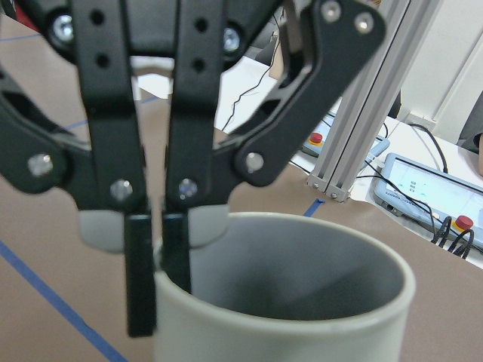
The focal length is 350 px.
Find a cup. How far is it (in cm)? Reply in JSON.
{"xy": [302, 332], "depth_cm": 8.7}
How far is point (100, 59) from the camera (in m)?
0.087
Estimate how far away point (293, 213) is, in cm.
51.6
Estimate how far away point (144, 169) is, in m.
0.102
